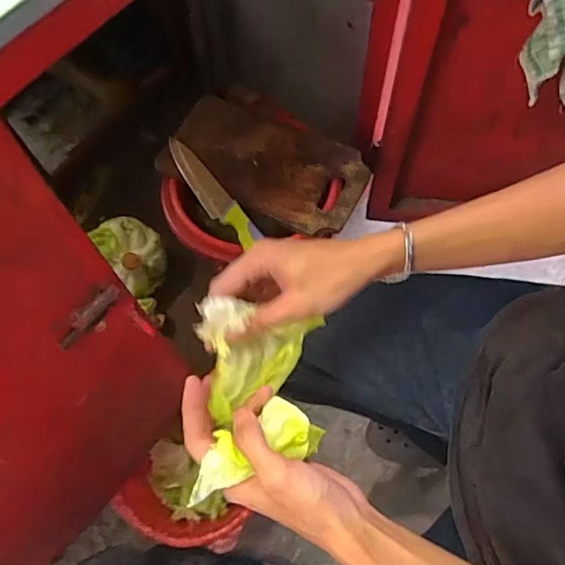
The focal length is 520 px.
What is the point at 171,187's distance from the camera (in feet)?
2.460

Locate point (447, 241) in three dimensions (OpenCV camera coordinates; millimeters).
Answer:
(134, -33, 426)

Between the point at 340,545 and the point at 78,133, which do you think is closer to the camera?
the point at 340,545

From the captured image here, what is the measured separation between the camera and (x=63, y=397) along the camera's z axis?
0.515 meters

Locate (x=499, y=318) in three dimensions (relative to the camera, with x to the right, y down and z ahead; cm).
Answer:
(22.5, 3.7, 54.5)

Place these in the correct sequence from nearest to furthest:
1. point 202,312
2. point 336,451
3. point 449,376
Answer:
point 202,312, point 449,376, point 336,451

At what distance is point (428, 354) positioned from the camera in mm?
555

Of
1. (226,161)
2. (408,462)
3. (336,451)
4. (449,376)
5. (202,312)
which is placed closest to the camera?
(202,312)

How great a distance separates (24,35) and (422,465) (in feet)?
2.842

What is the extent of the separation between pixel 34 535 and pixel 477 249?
0.614 m

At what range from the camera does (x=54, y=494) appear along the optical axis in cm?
62.2

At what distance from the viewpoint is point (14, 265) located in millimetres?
355

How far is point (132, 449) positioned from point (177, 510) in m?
0.191

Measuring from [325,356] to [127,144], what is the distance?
684 mm

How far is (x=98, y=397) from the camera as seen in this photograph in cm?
57.2

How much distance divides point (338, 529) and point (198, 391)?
146 millimetres

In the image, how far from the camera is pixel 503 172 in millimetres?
811

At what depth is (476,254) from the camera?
435mm

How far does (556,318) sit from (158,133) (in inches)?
33.29

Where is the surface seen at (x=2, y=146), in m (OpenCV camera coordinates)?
(-0.157, -0.076, 0.294)

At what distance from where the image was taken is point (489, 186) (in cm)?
85.6

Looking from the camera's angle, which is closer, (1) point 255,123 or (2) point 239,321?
(2) point 239,321

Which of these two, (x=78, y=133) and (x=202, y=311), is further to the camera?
(x=78, y=133)
